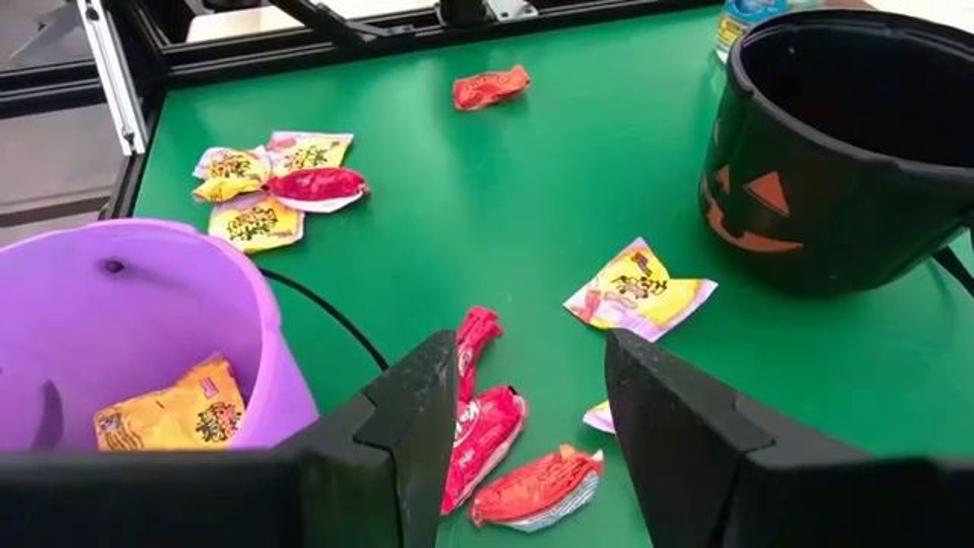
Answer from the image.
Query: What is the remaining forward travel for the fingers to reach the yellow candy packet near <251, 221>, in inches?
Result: 11.8 in forward.
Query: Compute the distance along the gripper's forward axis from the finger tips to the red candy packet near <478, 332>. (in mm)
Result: 196 mm more.
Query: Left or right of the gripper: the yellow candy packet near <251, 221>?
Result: From what I can see, left.
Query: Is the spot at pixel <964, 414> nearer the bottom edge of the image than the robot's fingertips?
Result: Yes.
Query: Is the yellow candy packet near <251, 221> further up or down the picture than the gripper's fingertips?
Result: The yellow candy packet near <251, 221> is further up in the picture.
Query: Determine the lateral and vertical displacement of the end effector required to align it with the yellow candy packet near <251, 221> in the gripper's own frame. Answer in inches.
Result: Move 8.0 in to the left and 1.9 in down.
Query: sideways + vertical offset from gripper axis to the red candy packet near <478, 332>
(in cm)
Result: The sideways and vertical offset from the gripper's axis to the red candy packet near <478, 332> is 1.5 cm to the left and 9.6 cm down.
